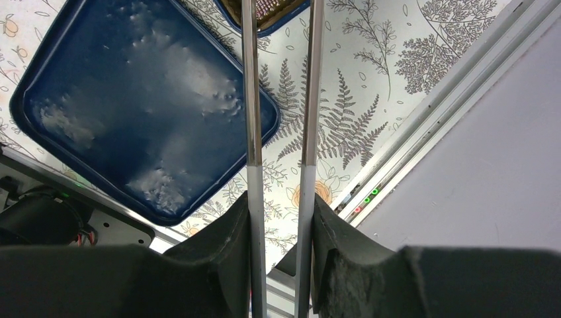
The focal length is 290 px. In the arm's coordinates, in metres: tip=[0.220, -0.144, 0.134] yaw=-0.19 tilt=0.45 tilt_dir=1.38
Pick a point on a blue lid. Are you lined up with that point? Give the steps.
Blue lid: at (127, 103)
Going straight down, the gripper lands at: (282, 123)
Gap right in the image ~ -0.140 m
Gap up in the image ~ 0.021 m
Image right, in the arm's axes = (cos(yaw), sin(yaw)) = (cos(-0.19), sin(-0.19)) = (0.982, -0.189)
Image up, in the arm's axes = (-sin(yaw), cos(yaw)) = (0.189, 0.982)
Move = gap right * image right + gap up * image up = -0.140 * (0.982, -0.189) + 0.021 * (0.189, 0.982) = (-0.134, 0.047) m
Target = tip + move = (0.220, -0.144) + (-0.134, 0.047) = (0.086, -0.097) m
Distance to move = sqrt((-0.134)**2 + 0.047**2) = 0.142 m
Lined up (within 0.02 m)? 0.142 >= 0.02, so no
